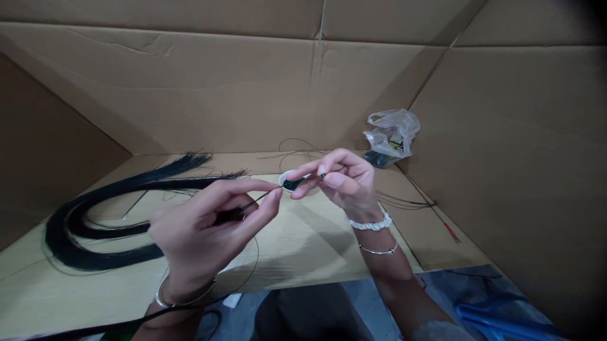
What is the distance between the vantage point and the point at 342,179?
127 millimetres

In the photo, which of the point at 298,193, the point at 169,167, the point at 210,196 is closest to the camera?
the point at 210,196

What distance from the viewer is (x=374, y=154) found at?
2.002ft

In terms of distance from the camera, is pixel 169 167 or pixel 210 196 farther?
pixel 169 167

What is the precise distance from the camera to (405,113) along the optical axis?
1.527ft

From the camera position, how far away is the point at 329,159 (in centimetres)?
13.4

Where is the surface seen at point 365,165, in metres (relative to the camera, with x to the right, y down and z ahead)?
(0.068, -0.008, 0.158)

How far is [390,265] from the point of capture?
24.4 centimetres

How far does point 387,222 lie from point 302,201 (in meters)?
0.285

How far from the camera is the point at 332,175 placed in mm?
127

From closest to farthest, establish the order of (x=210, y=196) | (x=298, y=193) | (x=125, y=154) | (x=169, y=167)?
(x=210, y=196) → (x=298, y=193) → (x=169, y=167) → (x=125, y=154)

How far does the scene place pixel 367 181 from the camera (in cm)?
16.0

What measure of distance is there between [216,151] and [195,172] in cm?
13.8

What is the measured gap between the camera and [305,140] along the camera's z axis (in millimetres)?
641

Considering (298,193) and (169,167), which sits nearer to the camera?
(298,193)

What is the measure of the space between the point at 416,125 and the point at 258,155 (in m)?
0.592

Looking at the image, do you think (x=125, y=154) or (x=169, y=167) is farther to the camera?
(x=125, y=154)

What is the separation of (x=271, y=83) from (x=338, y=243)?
0.622m

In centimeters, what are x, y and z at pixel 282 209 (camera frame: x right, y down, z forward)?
(-5.6, 14.7, 43.5)

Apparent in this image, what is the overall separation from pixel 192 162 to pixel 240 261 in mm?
491

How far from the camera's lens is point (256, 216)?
0.115 metres

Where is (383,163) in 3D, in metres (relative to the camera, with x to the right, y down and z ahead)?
(0.312, -0.042, 0.571)

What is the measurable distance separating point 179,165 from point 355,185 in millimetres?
665
